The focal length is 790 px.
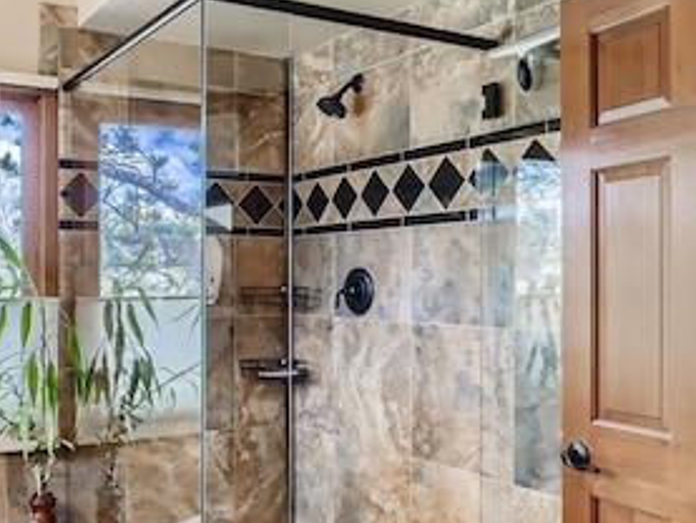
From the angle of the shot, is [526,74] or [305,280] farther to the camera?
[305,280]

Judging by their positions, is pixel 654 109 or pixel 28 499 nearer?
pixel 654 109

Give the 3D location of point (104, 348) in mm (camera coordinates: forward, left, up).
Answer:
(2791, 895, -318)

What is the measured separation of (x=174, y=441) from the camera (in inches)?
94.8

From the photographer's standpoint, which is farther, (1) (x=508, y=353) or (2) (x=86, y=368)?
(2) (x=86, y=368)

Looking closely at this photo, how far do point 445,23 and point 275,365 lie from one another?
1302mm

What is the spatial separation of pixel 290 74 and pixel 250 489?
58.1 inches

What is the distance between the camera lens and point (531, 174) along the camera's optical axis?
7.71ft

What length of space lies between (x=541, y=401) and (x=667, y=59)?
965 mm

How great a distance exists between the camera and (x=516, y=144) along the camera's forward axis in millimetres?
2419

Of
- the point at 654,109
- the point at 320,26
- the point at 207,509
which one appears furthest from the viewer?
the point at 320,26

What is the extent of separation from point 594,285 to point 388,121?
115cm

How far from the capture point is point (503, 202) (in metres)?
2.44

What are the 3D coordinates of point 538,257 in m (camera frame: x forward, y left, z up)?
(2.31, -0.53, 0.01)

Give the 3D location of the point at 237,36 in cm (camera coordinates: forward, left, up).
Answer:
(244, 35, 70)

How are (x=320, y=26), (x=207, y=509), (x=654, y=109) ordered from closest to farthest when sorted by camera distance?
(x=654, y=109)
(x=207, y=509)
(x=320, y=26)

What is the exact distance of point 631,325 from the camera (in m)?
1.88

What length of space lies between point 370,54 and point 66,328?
5.10 ft

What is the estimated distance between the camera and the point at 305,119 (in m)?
3.03

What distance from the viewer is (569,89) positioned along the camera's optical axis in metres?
2.05

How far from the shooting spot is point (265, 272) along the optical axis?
261 centimetres

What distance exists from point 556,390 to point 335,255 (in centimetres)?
110

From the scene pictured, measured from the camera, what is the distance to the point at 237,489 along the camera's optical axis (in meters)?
2.61
